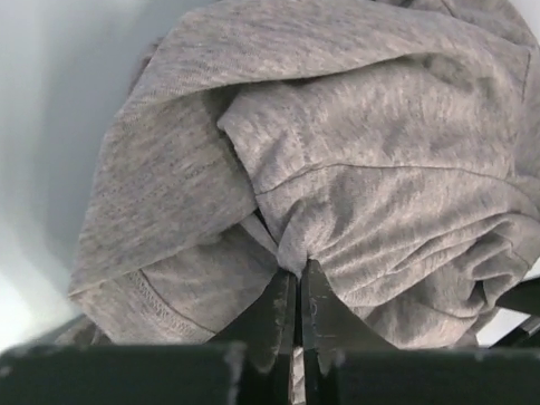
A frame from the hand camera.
| camera depth of the spot at (370, 165) | 15.6 cm |
| farther from camera (the spot at (350, 64) vs the spot at (340, 280)) | the spot at (340, 280) |
| nearest to cam (the spot at (450, 173)|the spot at (308, 246)) | the spot at (308, 246) |
| viewer distance to the grey cloth at pixel (389, 137) | 15.7 cm |
| the spot at (118, 286) camera depth | 15.1 cm |
